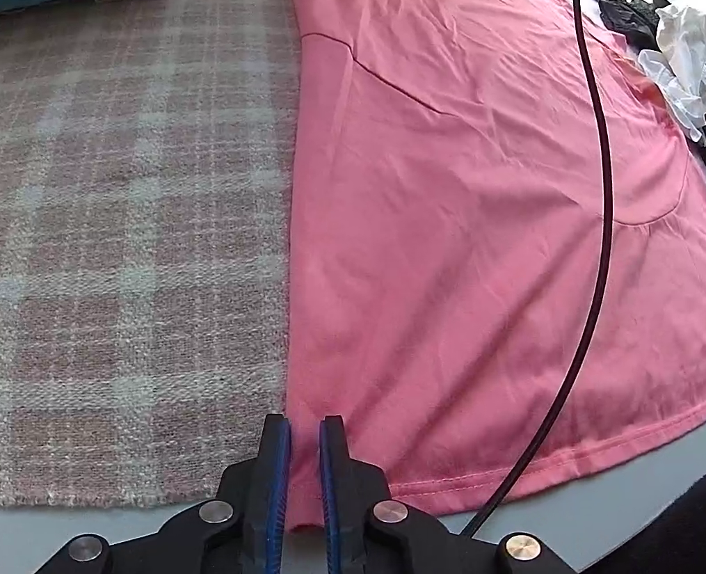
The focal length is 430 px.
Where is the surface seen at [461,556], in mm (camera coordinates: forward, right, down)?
(65, 21, 49)

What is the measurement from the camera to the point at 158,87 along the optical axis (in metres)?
0.170

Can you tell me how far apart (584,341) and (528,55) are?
0.242 m

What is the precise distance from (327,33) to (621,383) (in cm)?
24.6

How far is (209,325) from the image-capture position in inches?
5.32

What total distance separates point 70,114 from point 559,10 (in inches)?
21.91

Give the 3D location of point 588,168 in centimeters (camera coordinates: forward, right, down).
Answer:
(24.1, 15.5, -7.9)

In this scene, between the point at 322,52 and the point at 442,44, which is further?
the point at 442,44

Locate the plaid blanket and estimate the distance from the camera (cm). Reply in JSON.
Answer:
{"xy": [36, 234], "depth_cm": 12.7}

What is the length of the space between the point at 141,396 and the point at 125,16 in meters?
0.214

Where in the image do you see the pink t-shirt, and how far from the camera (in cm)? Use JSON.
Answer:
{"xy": [454, 177], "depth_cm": 19.7}

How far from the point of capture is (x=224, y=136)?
0.169 m

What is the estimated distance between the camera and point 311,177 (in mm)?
168

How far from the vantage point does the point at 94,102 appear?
15.6 cm

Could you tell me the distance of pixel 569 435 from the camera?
156mm

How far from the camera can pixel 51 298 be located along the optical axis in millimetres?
120

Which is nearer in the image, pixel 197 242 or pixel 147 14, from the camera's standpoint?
pixel 197 242

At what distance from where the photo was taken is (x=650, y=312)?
208 millimetres

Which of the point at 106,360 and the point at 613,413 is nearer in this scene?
the point at 106,360
